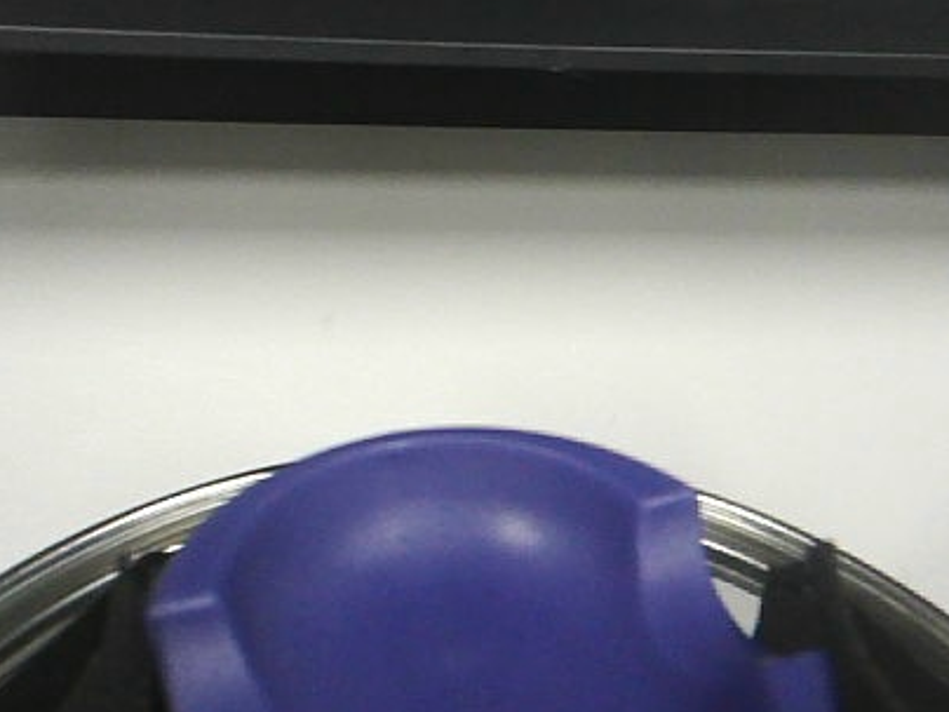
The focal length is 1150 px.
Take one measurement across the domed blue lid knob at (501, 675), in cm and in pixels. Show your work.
Real size ≈ 5.5 cm
Opposite edges: (165, 675), (828, 675)
Size in the image = 828 − 165 = 663 px
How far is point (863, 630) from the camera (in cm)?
9.9
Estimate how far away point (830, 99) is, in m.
0.324
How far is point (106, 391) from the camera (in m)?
0.380
